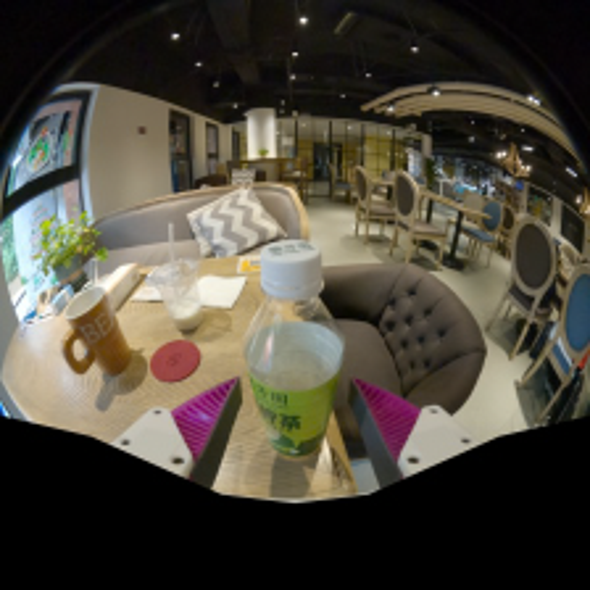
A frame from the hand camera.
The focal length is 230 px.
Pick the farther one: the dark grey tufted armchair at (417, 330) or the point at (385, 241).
The point at (385, 241).
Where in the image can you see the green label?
(296, 417)
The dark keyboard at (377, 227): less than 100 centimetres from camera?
Not in frame.
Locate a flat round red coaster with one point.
(175, 362)
